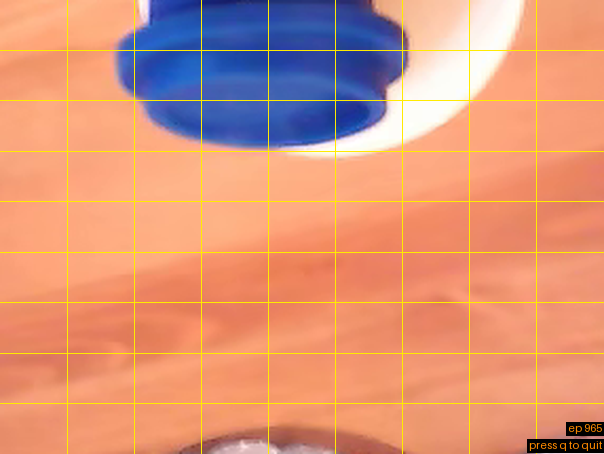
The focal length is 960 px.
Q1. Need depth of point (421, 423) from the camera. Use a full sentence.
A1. The camera depth at point (421, 423) is 40.6 centimeters.

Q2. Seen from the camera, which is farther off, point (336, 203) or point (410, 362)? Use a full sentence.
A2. When point (336, 203) and point (410, 362) are compared by camera distance, the farther is point (410, 362).

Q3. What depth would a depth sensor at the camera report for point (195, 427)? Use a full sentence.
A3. Point (195, 427) lies at roughly 40.4 centimeters from the camera.

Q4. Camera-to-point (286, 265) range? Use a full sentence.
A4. Point (286, 265) is at a depth of 35.0 centimeters.

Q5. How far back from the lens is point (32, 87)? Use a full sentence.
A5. From the lens, point (32, 87) is about 30.1 centimeters away.

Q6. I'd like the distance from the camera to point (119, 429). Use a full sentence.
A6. Point (119, 429) has a depth from the camera of 40.3 centimeters.

